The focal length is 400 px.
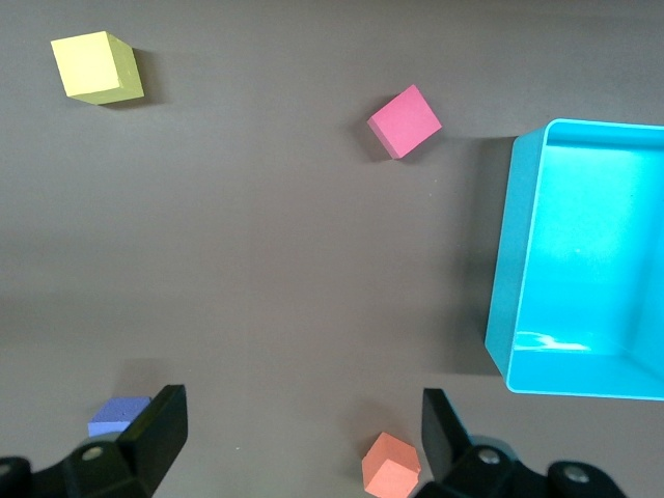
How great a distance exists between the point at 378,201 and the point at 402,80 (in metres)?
0.156

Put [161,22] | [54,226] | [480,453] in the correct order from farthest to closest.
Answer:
[54,226], [161,22], [480,453]

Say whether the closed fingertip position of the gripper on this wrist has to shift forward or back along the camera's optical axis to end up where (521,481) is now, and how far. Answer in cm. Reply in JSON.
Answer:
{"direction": "back", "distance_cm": 6.4}

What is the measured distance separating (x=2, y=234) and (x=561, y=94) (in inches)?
30.23

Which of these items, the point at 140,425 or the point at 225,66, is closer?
the point at 140,425

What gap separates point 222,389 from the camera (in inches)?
23.27

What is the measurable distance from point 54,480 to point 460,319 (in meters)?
0.534

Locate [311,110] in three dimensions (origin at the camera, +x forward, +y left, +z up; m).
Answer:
(0.513, 0.029, 0.180)

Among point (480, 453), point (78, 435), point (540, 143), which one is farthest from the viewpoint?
point (78, 435)

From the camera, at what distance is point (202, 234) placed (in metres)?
0.545

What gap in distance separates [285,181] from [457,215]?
0.234 meters

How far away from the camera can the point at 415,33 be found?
1.626 ft

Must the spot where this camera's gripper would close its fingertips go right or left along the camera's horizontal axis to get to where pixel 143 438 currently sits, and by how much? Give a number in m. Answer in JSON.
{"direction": "left", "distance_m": 0.045}

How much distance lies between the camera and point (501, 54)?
0.501m

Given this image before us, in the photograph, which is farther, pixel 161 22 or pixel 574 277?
pixel 574 277

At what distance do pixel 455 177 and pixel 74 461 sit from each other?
50.9cm

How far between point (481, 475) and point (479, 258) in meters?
0.488

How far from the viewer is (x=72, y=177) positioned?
529mm

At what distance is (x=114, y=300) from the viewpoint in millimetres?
563

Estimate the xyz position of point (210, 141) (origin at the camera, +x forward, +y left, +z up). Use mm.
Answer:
(521, 162, 142)

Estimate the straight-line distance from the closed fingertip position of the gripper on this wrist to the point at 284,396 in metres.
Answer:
0.462

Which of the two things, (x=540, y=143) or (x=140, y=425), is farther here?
(x=540, y=143)

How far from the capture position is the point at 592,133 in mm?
457

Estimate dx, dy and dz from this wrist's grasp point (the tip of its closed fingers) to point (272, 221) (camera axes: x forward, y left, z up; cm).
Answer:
(37.8, 7.3, 9.9)

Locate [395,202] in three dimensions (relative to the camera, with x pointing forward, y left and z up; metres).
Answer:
(0.538, -0.082, 0.064)

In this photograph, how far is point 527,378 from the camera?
0.503 metres

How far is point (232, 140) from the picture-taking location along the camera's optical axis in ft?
1.707
